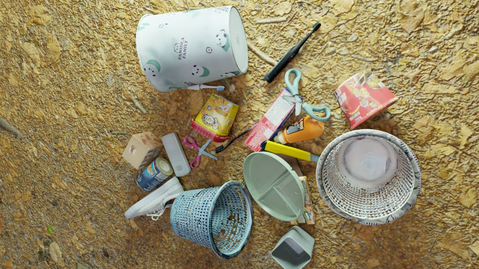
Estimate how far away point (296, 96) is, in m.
0.933
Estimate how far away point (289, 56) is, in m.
0.954
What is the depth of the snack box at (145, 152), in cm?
116.2
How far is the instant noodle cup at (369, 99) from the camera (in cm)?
87.6
